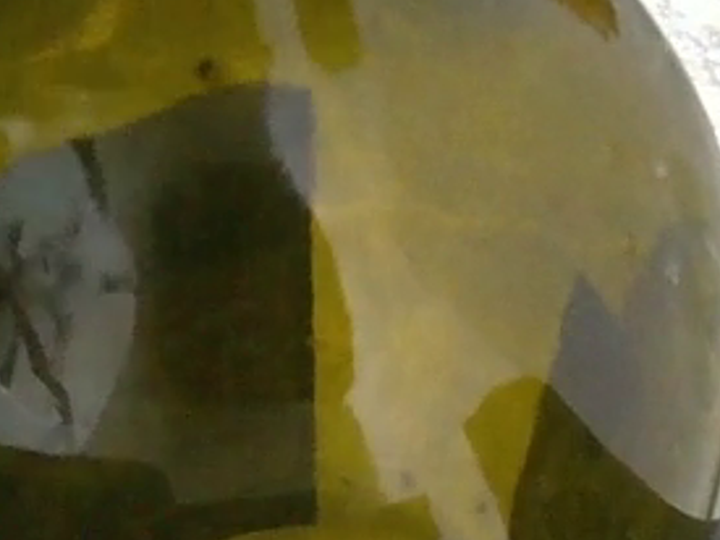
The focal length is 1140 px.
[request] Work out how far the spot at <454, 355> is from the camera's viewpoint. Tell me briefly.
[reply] The spot at <454, 355> lies at roughly 67 millimeters from the camera.
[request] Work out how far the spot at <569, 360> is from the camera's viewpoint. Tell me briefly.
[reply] The spot at <569, 360> lies at roughly 71 millimeters from the camera.
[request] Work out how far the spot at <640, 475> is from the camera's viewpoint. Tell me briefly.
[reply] The spot at <640, 475> lies at roughly 77 millimeters from the camera.
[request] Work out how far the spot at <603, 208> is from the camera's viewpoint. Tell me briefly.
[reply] The spot at <603, 208> lies at roughly 72 millimeters from the camera.
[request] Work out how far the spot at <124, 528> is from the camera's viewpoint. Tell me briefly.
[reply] The spot at <124, 528> lies at roughly 64 millimeters from the camera.
